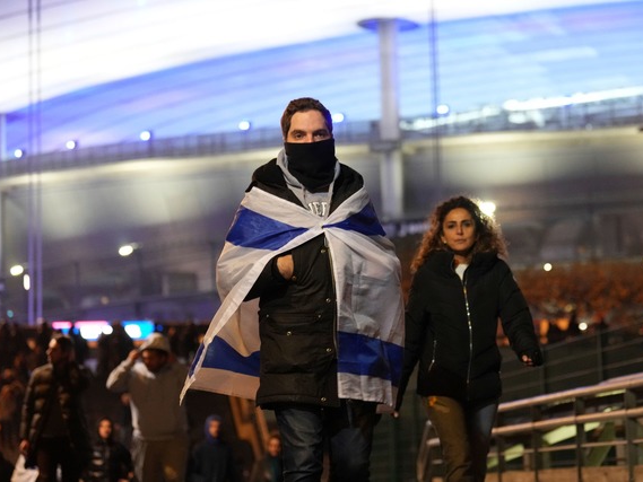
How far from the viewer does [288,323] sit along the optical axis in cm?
527

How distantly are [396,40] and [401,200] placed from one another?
4360 millimetres

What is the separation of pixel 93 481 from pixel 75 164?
2679cm

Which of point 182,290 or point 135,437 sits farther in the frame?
point 182,290

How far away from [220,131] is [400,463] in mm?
23168

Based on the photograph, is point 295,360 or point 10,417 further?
point 10,417

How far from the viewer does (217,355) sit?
5.55m

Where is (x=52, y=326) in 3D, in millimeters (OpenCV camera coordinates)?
(-3823, 1221, 21638)

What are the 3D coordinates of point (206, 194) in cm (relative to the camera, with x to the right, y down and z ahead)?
(-320, -128, 4224)

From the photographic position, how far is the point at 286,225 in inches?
211

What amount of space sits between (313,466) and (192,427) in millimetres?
12585

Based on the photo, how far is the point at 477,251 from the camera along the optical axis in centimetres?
748

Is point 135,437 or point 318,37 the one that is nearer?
point 135,437

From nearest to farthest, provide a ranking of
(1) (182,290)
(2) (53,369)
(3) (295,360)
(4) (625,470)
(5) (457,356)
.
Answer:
(3) (295,360), (5) (457,356), (4) (625,470), (2) (53,369), (1) (182,290)

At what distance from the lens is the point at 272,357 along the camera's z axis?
207 inches

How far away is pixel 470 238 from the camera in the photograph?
7.48 meters

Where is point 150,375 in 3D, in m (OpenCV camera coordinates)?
(-1.39, 1.10, 12.45)

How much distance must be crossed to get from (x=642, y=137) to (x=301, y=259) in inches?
1649

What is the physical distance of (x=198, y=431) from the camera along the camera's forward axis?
17.7 m

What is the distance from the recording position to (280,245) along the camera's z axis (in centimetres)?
534

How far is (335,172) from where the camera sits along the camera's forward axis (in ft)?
17.9

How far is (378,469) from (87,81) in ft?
73.4

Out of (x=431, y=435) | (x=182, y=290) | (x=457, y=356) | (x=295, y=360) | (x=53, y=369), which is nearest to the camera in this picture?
(x=295, y=360)
